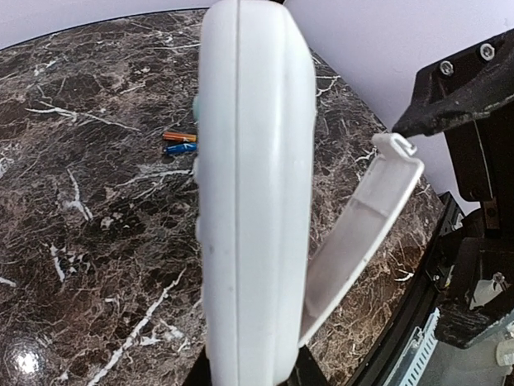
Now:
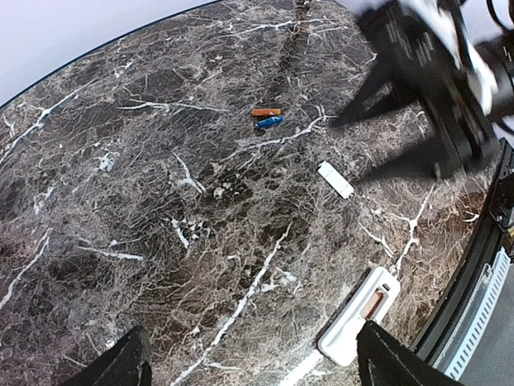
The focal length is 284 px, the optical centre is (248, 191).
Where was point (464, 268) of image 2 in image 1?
[391, 331]
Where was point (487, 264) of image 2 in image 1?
[417, 328]
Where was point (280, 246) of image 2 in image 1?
[168, 295]
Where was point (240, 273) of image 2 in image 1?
[117, 320]
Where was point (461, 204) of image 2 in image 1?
[394, 261]
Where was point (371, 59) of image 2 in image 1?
[318, 93]
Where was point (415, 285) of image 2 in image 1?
[330, 351]
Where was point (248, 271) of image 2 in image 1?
[127, 319]
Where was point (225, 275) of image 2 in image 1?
[100, 320]
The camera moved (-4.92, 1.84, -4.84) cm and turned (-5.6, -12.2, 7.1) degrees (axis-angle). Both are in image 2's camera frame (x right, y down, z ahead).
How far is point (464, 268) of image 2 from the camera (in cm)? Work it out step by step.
Same point in image 1: (391, 331)
Lens distortion: too large to triangulate
Estimated depth ≈ 36.0 cm
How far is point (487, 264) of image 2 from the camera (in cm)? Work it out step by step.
Same point in image 1: (417, 328)
Lens distortion: too large to triangulate
Estimated depth ≈ 36.7 cm
